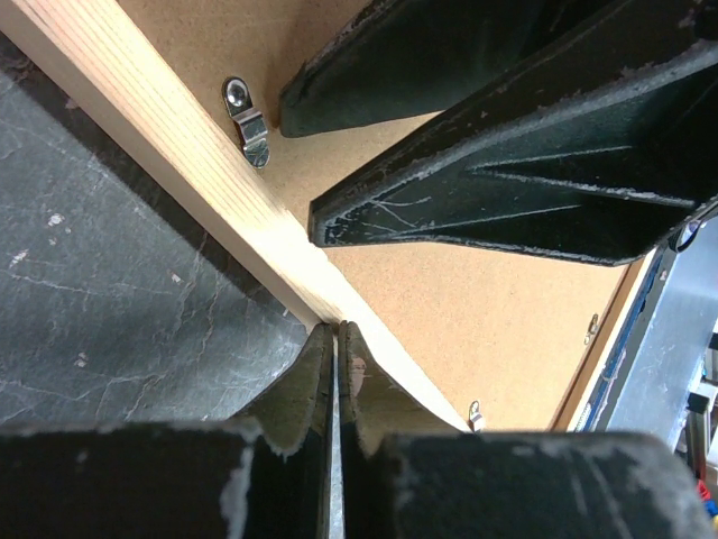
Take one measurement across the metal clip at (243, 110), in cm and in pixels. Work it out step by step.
Real size ~ 2.2 cm
Opposite edges: (232, 78), (264, 164)
Size in pixels = sqrt((264 - 232)**2 + (164 - 78)**2) = 92 px
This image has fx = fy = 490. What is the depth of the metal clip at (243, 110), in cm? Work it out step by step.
Depth = focal length * real size / size in pixels = 490 * 2.2 / 92 = 11.7 cm
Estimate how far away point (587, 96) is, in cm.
7.7
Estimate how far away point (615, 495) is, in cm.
3.0
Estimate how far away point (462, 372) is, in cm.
22.8
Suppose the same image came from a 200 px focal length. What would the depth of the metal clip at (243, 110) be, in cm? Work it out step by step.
Depth = focal length * real size / size in pixels = 200 * 2.2 / 92 = 4.8 cm
